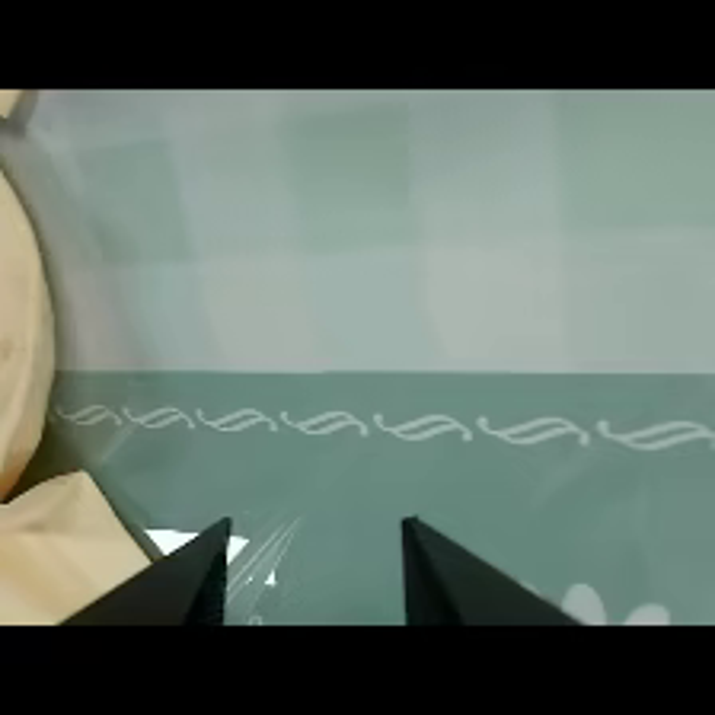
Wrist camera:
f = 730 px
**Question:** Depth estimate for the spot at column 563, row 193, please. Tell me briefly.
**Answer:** Around 0.21 m.

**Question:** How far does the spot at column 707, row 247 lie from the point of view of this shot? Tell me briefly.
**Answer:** I'd say 0.20 m.

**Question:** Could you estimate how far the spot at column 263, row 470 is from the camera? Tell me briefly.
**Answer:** It's 0.29 m away.

